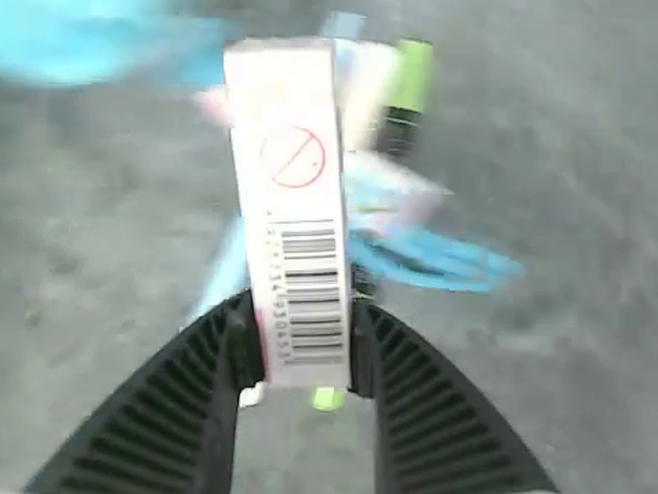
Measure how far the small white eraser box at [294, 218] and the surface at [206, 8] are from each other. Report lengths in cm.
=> Close to 14.2 centimeters.
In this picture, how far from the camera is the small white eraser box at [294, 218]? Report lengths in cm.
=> Looks like 11.3 centimeters.
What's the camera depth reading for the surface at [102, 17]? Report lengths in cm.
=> 22.0 centimeters, roughly.
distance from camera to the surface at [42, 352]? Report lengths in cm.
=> Looks like 23.3 centimeters.
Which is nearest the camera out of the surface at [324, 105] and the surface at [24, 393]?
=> That would be the surface at [324, 105].
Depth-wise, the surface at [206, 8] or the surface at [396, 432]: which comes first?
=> Looks like the surface at [396, 432].
